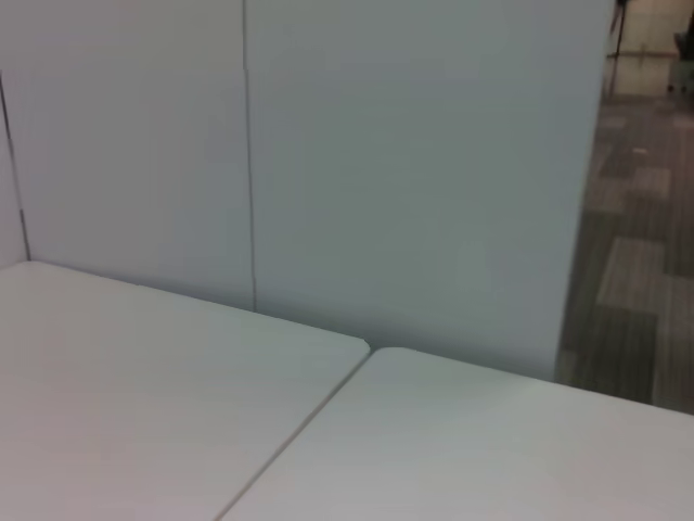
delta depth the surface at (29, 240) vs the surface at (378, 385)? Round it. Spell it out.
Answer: Thirty-one centimetres
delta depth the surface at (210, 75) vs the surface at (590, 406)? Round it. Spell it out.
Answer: Eleven centimetres
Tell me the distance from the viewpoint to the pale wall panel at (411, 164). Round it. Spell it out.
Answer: Seventy-three centimetres
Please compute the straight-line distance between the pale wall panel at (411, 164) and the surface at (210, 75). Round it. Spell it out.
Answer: Twenty-seven centimetres
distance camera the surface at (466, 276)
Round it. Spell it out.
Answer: Seventy-five centimetres
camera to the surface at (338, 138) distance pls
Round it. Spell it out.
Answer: Seventy-six centimetres
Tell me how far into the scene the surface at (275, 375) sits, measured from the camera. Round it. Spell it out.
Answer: Seventy-three centimetres
